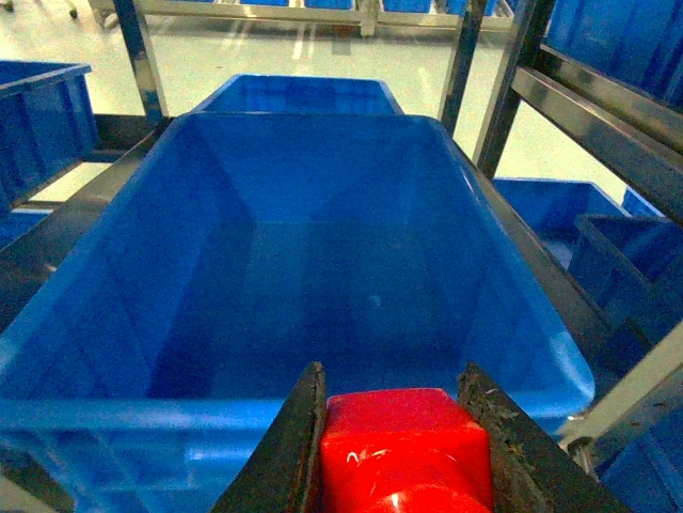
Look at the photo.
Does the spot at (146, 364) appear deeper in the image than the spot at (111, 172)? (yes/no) no
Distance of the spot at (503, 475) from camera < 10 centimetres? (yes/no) yes
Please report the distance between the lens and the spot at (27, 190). 73.7 centimetres
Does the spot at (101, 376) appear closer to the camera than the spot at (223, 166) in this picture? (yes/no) yes
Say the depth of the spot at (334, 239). 61.5 centimetres
